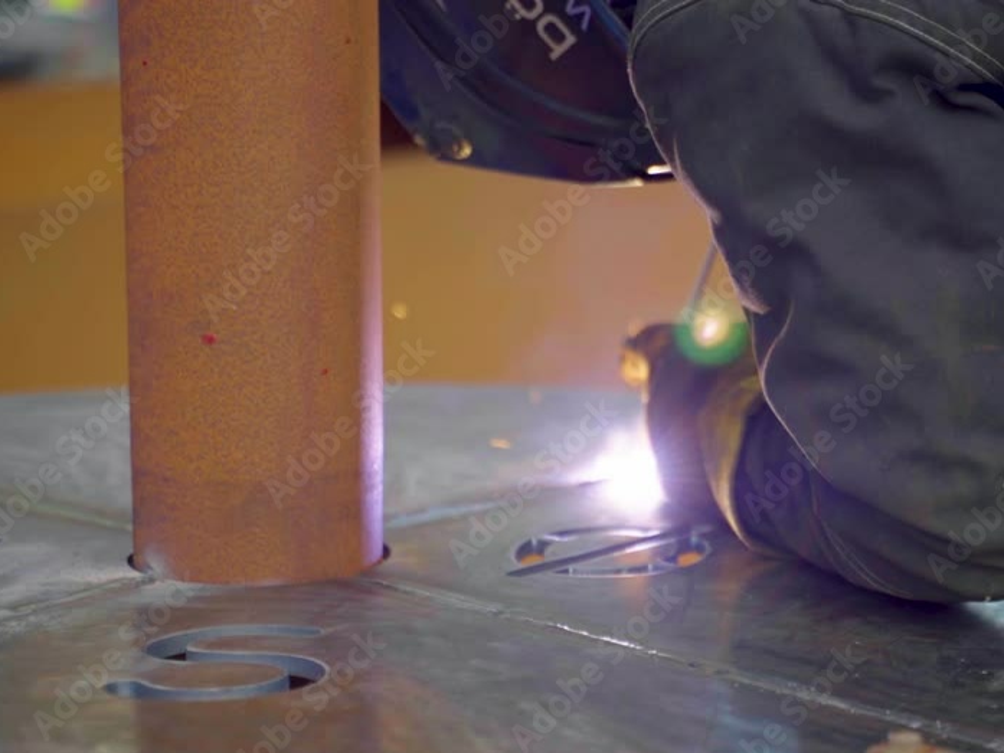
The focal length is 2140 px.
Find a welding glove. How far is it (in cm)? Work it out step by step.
Pixel: (693, 411)
Endpoints: (677, 324), (710, 516)
Size in the image = √((710 - 677)² + (516 - 324)²) = 195 px
True size ≈ 11.1 cm
Depth = focal length · true size / size in the image = 2140 · 11.1 / 195 = 121.8 cm
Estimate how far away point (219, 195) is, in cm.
102.9
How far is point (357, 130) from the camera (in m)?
1.064
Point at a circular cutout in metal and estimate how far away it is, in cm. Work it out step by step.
Pixel: (612, 552)
Endpoints: (514, 556), (710, 546)
Size in the image = √((710 - 514)² + (556 - 546)²) = 196 px
True size ≈ 10.7 cm
Depth = focal length · true size / size in the image = 2140 · 10.7 / 196 = 116.8 cm
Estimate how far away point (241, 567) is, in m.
1.067
